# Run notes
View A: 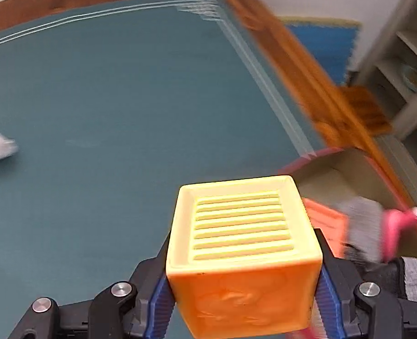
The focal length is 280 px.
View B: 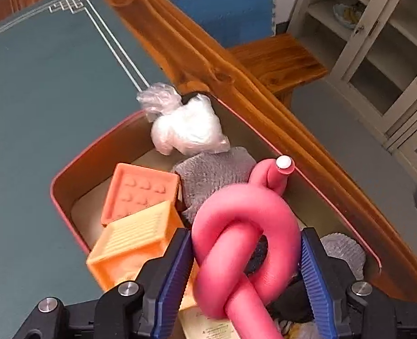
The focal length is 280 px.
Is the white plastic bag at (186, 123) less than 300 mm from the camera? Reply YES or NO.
YES
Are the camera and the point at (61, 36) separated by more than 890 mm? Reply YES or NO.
NO
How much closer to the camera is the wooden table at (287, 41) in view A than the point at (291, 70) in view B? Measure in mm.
341 mm
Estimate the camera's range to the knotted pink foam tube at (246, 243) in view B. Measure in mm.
Approximately 108 mm
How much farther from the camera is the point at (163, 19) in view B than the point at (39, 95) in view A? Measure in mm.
70 mm
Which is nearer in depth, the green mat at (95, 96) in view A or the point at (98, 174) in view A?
The point at (98, 174) in view A
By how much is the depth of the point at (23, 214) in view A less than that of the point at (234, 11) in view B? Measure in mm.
734 mm
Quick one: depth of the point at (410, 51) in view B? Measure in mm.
Approximately 1119 mm
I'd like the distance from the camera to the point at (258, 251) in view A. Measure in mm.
Approximately 91 mm
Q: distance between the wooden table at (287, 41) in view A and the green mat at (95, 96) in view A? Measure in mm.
Approximately 351 mm
